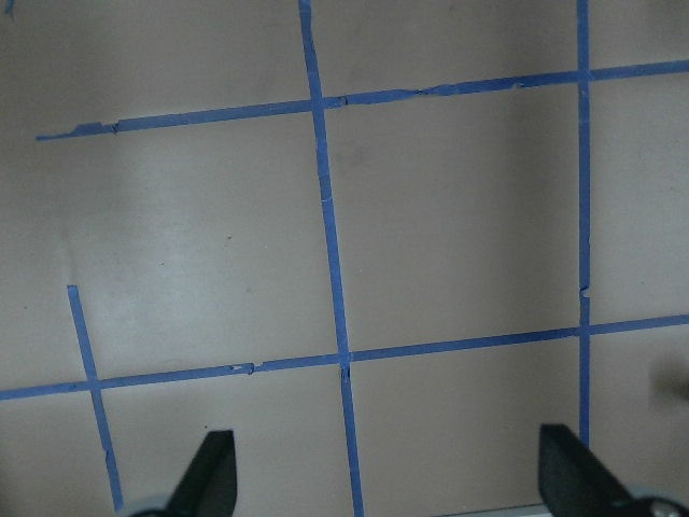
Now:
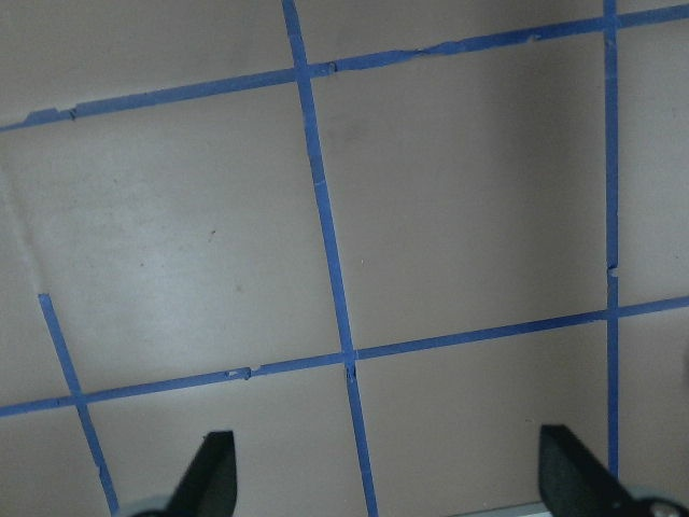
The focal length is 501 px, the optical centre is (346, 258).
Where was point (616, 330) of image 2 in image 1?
[587, 345]
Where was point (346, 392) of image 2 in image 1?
[339, 392]
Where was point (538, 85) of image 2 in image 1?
[521, 125]
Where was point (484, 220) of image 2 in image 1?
[471, 240]
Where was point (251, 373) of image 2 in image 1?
[254, 368]
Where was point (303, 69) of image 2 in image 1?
[318, 101]
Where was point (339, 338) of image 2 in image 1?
[336, 340]
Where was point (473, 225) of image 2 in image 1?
[460, 244]
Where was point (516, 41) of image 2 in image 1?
[502, 86]
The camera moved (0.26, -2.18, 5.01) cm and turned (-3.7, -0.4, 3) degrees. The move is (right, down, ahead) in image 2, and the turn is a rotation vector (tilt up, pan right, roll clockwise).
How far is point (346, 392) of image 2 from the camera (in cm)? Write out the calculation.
In image 1: (339, 392)
Lens distortion: small
Corrected for the turn = (339, 392) rotated by (3.7, 0.4, -3) degrees = (349, 358)
Parallax in y = 358 - 392 = -34 px
Pixels from centre = 358 - 258 = 100 px
Depth = (focal length * move down - pixels from centre * move ahead) / parallax = (501 * (-2.18) - 100 * 5.01) / (-34) = (-1092.18 - 501) / (-34) = -1593.18 / (-34) = 46.9 cm
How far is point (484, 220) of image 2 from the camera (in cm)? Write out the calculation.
In image 1: (471, 240)
Lens distortion: small
Corrected for the turn = (471, 240) rotated by (3.7, 0.4, -3) degrees = (473, 201)
Parallax in y = 201 - 220 = -19 px
Pixels from centre = 201 - 258 = -57 px
Depth = (focal length * move down - pixels from centre * move ahead) / parallax = (501 * (-2.18) - (-57) * 5.01) / (-19) = (-1092.18 - (-285.57)) / (-19) = -806.61 / (-19) = 42.5 cm
